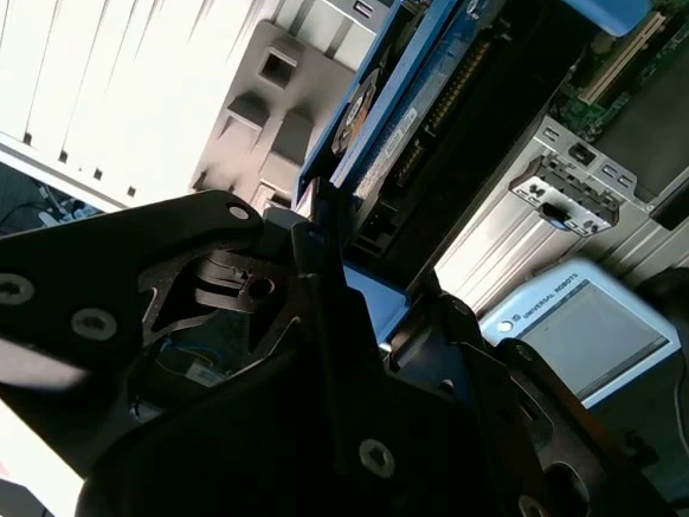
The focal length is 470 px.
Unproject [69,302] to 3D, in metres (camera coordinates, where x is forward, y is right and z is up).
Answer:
(0.070, -0.042, -0.007)

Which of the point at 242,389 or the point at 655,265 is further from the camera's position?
the point at 655,265

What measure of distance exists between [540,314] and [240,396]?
0.562 m

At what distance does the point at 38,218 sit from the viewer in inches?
58.00

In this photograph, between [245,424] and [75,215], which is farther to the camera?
[75,215]

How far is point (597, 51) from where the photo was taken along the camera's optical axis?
16.81 inches

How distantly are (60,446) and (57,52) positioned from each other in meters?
0.515

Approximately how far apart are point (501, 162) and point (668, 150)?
31.5 cm

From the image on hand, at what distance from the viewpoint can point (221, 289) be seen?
114 millimetres

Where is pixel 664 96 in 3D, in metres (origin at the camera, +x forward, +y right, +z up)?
(0.411, 0.277, 0.140)

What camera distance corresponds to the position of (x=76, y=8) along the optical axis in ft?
1.419

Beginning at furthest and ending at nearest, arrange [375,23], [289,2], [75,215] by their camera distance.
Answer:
[75,215]
[289,2]
[375,23]

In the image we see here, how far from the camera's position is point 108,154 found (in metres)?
0.509

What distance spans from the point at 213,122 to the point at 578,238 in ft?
1.424

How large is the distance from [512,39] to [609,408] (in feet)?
7.055

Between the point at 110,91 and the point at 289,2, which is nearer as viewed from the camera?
the point at 289,2

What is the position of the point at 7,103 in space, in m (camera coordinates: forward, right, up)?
(0.479, -0.353, 0.163)

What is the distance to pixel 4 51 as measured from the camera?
17.82 inches

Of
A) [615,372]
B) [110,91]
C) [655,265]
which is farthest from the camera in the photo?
[615,372]

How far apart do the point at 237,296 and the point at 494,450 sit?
69 mm

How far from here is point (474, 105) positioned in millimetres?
123

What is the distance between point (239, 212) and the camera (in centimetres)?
11.2

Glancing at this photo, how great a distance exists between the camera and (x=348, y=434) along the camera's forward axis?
2.75 inches
